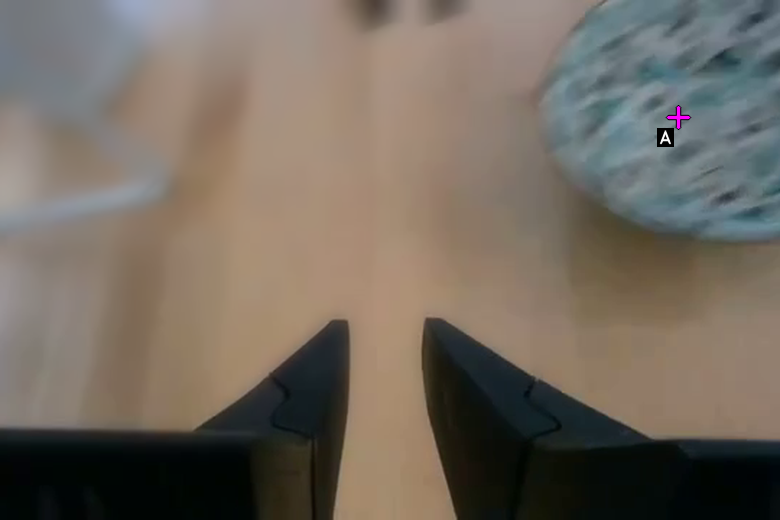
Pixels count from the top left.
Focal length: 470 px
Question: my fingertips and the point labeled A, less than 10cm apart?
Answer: No

